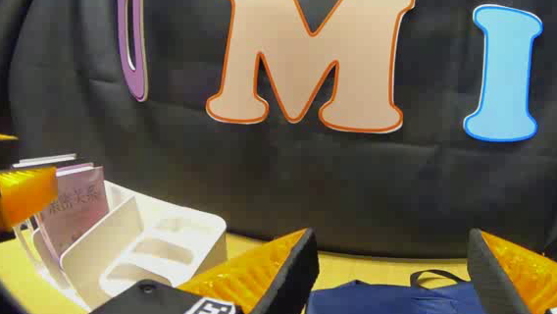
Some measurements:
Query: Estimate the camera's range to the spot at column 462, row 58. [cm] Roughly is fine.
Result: 51 centimeters.
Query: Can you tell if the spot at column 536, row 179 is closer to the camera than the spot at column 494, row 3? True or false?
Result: False.
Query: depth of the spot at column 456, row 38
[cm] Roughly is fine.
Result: 50 centimeters.
